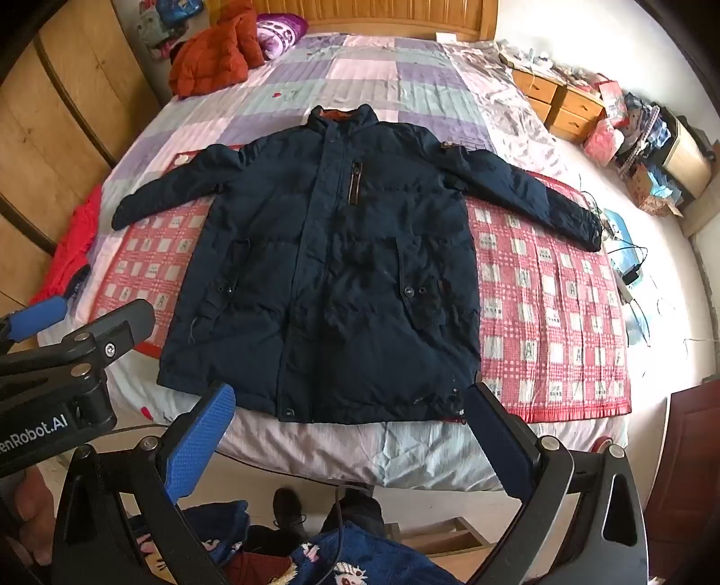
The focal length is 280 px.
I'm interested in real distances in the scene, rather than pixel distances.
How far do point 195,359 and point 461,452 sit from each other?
1.490ft

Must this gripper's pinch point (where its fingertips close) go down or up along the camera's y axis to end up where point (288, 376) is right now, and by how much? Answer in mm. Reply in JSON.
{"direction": "down", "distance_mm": 73}

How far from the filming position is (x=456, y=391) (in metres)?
0.36

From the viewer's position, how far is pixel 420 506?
684 mm

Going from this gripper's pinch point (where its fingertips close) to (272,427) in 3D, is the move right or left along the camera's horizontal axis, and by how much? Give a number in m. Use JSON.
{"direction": "left", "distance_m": 0.127}

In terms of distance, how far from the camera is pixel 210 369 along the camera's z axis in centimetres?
39.0

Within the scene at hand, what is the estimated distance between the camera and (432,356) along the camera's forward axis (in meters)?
0.39

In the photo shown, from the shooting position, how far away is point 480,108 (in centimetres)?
77.4

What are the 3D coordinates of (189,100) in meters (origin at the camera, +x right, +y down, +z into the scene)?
(-0.877, -1.069, 0.963)

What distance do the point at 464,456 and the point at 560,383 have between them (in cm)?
23.6

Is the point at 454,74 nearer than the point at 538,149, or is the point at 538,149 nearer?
the point at 538,149

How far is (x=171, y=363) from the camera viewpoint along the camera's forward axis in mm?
390

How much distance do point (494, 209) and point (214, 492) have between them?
1.22 meters

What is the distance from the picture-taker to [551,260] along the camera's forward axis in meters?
0.50

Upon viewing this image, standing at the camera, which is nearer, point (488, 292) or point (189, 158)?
point (488, 292)

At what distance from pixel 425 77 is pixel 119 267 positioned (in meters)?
1.34

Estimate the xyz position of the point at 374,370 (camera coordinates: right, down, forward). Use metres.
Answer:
(0.026, 0.096, 0.380)

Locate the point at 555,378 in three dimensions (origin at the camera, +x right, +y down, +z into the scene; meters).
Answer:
(0.375, 0.142, 0.402)

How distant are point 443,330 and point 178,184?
73.6cm

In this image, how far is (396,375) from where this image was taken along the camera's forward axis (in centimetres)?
37.5

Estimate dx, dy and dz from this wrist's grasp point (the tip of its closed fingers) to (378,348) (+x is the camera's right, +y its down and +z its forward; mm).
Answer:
(32, 31, 266)

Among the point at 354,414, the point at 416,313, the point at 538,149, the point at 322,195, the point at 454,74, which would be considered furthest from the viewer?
the point at 454,74

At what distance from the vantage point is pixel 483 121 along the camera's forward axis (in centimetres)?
73.4

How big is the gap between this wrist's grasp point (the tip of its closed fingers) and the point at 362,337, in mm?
277

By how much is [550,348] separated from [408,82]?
1089mm

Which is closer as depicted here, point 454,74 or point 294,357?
point 294,357

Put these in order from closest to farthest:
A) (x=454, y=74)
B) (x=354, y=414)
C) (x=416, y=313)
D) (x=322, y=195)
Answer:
(x=354, y=414) < (x=416, y=313) < (x=322, y=195) < (x=454, y=74)
